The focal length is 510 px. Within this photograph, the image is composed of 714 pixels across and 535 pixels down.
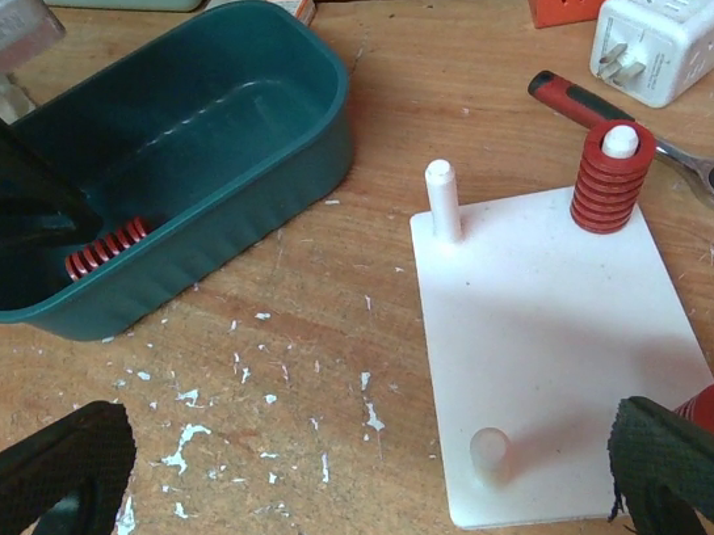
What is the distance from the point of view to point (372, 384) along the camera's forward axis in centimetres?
26.4

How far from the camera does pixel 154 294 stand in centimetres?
29.3

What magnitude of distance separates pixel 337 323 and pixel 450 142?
141 millimetres

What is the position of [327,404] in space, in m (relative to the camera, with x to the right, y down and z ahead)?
(-0.015, 0.070, 0.265)

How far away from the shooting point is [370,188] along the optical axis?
12.85 inches

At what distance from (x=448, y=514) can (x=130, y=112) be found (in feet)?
1.089

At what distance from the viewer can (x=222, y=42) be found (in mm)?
367

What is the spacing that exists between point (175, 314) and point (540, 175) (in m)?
0.237

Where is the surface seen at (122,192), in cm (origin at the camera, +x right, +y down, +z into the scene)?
(-17.1, -5.5, 37.1)

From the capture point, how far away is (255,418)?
270 millimetres

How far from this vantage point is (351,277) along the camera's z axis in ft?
0.977

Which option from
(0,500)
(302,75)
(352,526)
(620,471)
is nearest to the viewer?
(0,500)

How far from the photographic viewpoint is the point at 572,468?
0.697ft

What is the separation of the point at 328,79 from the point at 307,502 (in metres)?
0.240

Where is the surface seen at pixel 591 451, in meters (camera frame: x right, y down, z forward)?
(0.098, 0.077, 0.214)

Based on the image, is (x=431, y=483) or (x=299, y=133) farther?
(x=299, y=133)

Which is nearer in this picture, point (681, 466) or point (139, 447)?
point (681, 466)

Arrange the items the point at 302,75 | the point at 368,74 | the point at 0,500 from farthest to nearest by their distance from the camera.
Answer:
the point at 368,74 → the point at 302,75 → the point at 0,500

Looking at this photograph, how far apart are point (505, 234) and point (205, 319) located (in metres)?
0.180

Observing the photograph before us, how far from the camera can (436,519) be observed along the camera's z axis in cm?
22.8

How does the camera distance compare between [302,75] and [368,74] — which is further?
[368,74]

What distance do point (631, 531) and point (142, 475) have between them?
23.2 centimetres

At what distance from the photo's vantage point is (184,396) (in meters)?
0.285
